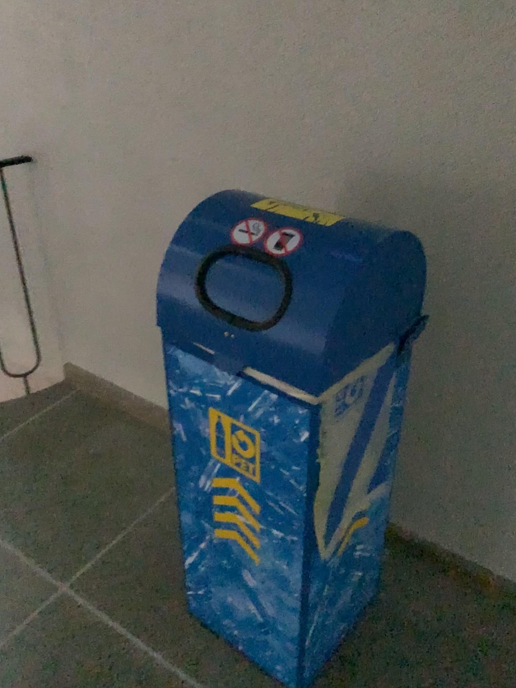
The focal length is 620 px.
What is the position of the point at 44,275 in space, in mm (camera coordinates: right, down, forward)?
(-841, -269, 2432)

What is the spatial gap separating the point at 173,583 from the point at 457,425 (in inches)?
35.0

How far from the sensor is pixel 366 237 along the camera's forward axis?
1.03 metres

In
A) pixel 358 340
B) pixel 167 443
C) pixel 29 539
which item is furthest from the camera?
pixel 167 443

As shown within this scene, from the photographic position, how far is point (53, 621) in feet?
5.39

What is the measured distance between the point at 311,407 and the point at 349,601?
2.47 feet

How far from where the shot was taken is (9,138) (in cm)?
214

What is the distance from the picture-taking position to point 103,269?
2.15 metres

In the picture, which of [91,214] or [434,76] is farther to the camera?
[91,214]

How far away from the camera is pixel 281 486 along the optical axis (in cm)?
118

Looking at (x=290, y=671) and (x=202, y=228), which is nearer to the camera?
(x=202, y=228)

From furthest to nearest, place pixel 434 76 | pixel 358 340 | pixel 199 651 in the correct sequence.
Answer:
pixel 199 651 → pixel 434 76 → pixel 358 340

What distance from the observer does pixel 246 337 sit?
3.49ft

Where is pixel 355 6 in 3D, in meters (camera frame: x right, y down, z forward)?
(0.20, -0.69, 1.26)

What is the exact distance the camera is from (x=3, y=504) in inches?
78.0

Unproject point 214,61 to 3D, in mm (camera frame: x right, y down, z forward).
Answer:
(-107, -693, 1508)

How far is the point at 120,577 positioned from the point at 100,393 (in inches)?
34.7

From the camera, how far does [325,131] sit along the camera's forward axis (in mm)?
1420

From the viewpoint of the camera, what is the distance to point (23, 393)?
2.76 meters

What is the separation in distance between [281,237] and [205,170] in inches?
27.7

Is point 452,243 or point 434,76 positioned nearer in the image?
point 434,76

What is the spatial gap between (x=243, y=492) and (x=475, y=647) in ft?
2.63

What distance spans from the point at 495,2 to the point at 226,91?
0.66m
